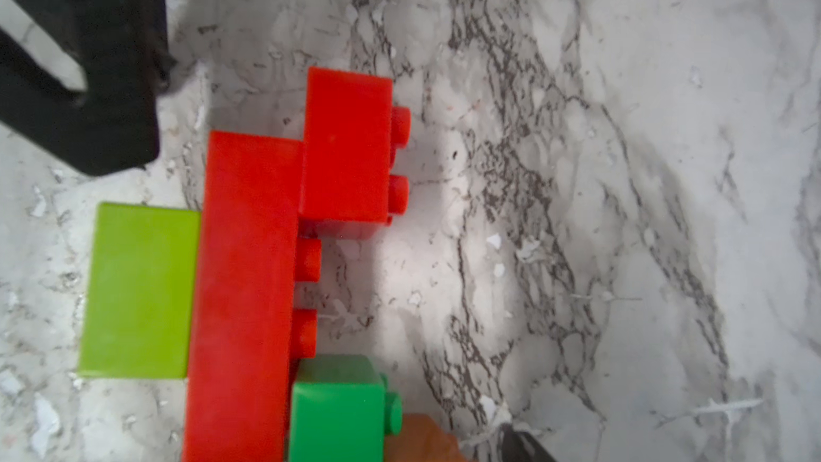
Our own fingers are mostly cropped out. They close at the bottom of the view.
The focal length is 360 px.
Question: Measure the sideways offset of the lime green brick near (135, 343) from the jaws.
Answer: 0.05 metres to the left.

